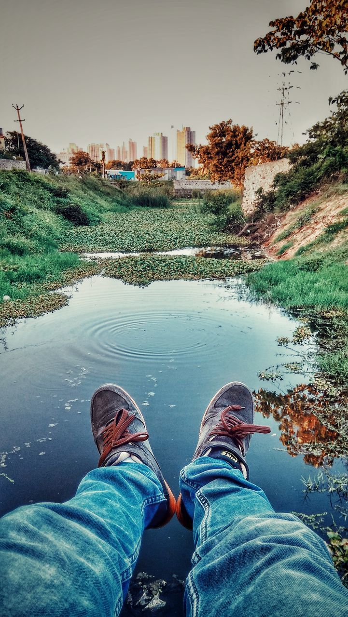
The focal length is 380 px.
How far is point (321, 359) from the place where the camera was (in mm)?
2949

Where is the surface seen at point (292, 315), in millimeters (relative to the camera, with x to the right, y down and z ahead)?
(1293, 81, 4102)

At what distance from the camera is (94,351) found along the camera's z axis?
326cm

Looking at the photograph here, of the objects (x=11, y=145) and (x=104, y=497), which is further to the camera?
(x=11, y=145)

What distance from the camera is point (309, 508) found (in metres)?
1.63

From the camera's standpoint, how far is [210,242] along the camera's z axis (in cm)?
1028

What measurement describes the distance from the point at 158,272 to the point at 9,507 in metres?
5.06

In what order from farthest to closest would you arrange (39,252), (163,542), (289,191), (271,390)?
(289,191) > (39,252) > (271,390) > (163,542)

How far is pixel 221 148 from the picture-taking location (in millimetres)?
23281

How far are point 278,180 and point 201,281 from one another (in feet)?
23.2

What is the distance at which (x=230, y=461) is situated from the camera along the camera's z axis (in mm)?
1607

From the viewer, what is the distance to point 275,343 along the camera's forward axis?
3381 millimetres

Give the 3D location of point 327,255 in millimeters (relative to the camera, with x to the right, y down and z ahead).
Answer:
(2549, -883, 6234)

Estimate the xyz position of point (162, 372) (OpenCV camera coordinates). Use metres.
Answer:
(-0.09, 0.49, 2.90)

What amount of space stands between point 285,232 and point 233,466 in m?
8.27

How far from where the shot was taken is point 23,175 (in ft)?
48.0

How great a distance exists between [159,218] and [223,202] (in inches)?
141

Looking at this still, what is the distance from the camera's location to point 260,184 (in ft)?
45.0

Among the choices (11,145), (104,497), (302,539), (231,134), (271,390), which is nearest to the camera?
(302,539)

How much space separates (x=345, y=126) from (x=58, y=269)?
579cm

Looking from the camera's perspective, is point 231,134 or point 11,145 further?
point 11,145

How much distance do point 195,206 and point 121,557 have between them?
20.9m
